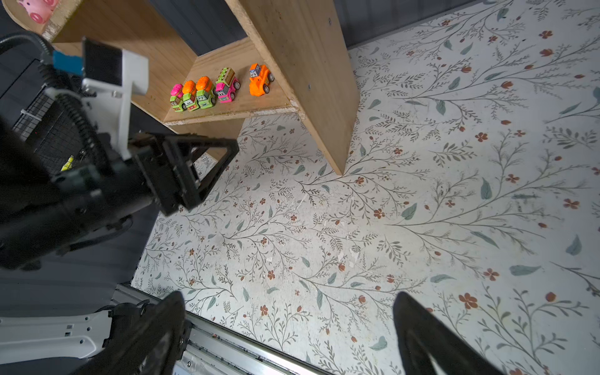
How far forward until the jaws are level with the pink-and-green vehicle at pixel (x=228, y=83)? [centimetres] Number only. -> 34.5
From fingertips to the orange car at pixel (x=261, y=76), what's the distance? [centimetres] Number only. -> 31.9
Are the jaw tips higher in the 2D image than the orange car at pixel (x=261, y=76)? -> no
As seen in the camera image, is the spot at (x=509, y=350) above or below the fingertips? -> below
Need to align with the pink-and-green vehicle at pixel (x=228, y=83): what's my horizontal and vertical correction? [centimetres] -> 10.3 to the left / 6.6 up
